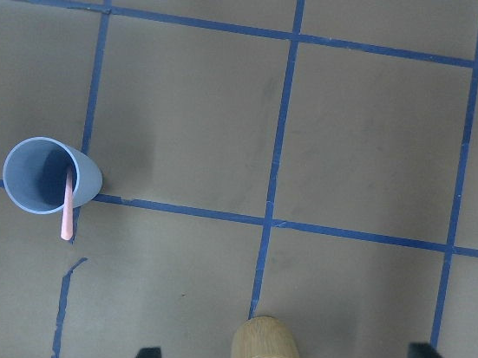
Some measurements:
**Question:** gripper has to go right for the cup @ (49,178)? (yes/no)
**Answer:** No

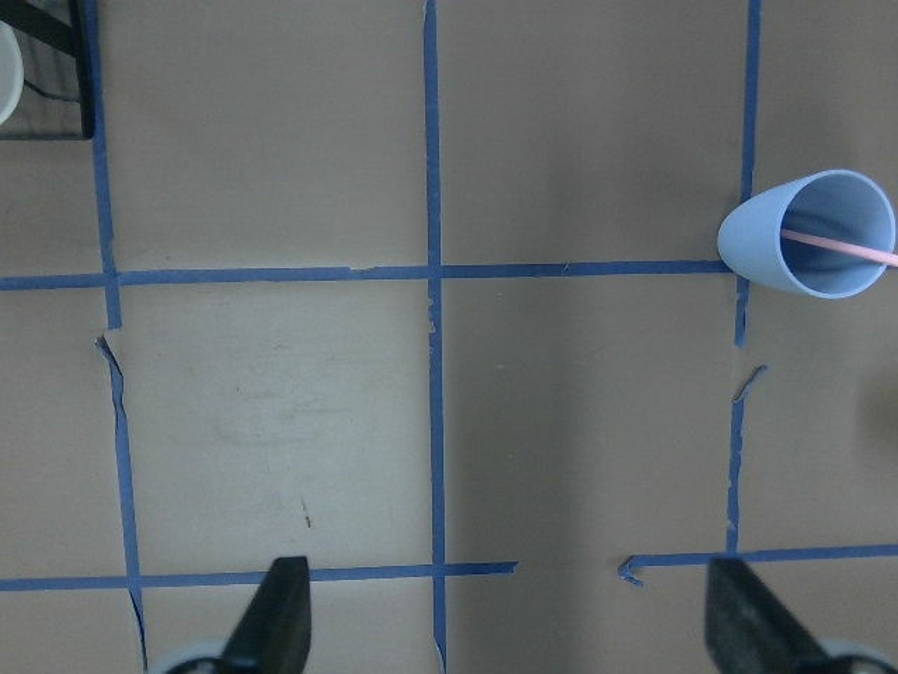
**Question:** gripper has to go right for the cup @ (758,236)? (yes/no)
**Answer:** Yes

